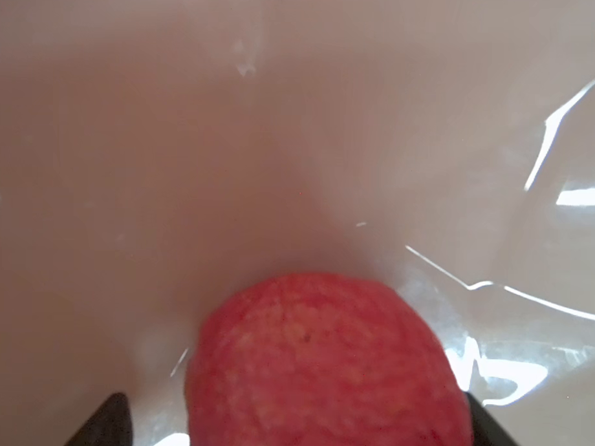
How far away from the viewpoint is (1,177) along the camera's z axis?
7.3 centimetres

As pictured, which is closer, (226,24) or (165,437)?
(226,24)

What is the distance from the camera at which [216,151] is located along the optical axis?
0.264 feet

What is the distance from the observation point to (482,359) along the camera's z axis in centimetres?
10.2

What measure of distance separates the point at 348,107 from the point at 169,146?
3.4 centimetres

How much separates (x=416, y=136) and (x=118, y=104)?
0.055 m

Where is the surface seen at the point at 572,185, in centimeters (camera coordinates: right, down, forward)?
(5.5, -0.8, 8.8)

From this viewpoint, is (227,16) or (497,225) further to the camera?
(497,225)

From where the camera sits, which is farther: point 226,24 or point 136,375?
point 136,375

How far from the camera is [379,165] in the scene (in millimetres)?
85

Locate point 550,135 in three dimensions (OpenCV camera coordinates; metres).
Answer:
(0.049, -0.016, 0.084)

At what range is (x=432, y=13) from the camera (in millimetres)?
71

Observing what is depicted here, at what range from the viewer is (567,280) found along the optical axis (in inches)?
3.81

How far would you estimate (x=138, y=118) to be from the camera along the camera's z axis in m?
0.074

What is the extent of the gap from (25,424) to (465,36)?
112 mm

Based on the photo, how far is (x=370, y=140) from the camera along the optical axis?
0.269 feet

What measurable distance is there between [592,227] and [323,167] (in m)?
0.057

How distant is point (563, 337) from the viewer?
102 millimetres

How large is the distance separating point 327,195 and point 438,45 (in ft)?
0.107

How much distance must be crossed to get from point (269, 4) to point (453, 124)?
0.133 feet

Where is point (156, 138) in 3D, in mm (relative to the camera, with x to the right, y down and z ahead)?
(-26, -15, 77)
